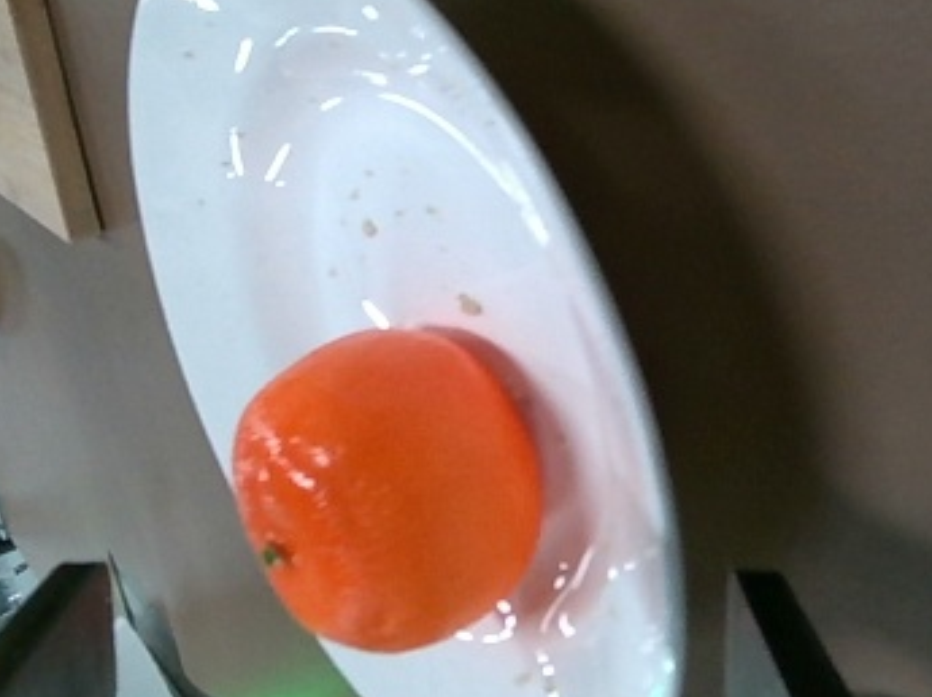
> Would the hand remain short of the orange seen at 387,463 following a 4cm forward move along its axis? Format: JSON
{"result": true}
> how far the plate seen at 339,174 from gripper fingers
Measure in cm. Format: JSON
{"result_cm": 12.9}
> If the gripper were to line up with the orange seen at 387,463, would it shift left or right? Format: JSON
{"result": "left"}
